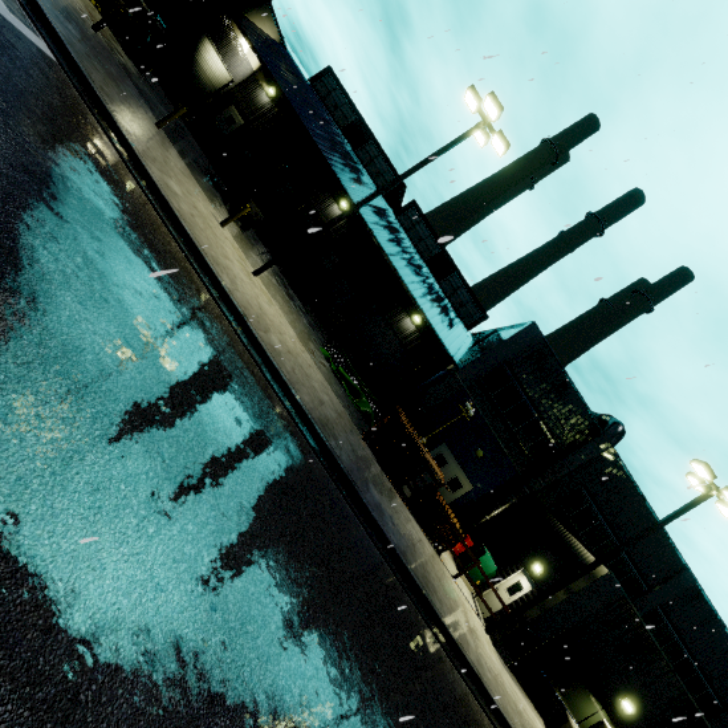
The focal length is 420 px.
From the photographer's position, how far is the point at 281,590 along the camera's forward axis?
5.54 metres

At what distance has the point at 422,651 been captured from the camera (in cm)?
888

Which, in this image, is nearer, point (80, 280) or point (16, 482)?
point (16, 482)

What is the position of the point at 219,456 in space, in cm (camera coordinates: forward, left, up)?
(617, 205, -133)

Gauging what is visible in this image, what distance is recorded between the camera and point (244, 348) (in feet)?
33.8

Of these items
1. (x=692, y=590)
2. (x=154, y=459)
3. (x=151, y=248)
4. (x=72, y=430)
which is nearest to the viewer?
(x=72, y=430)

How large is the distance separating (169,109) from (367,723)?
26.1m

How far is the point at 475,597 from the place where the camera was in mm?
18206

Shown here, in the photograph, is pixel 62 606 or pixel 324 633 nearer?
pixel 62 606

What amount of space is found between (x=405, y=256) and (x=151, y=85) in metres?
15.7

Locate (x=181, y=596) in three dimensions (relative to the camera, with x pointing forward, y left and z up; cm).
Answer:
(401, 169, -216)

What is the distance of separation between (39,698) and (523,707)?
15845mm

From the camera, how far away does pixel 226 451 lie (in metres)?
6.43

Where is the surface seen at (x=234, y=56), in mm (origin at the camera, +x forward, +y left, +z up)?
(28114, 8303, 19832)

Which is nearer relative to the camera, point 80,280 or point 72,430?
point 72,430

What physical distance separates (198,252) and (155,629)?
8.99 meters

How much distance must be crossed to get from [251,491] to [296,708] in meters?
2.77

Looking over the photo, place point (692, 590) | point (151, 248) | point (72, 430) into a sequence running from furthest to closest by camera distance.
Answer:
point (692, 590) > point (151, 248) > point (72, 430)

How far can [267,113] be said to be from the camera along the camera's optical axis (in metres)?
30.3

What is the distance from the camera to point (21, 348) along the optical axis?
412cm

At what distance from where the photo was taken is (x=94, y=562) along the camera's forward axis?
136 inches

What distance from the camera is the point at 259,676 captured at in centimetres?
427

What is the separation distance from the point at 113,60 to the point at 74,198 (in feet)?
40.3
